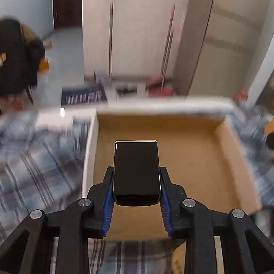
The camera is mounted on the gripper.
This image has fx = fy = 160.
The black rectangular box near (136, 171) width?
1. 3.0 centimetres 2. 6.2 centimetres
1
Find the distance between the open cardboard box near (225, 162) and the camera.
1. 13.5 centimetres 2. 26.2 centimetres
2
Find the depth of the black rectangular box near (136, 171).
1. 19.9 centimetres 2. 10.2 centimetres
2
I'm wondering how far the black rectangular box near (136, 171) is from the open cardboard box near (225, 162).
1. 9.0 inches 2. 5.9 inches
1
